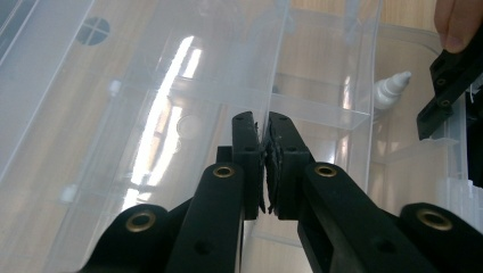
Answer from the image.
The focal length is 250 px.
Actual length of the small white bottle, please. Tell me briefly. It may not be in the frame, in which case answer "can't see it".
1.8 inches end to end.
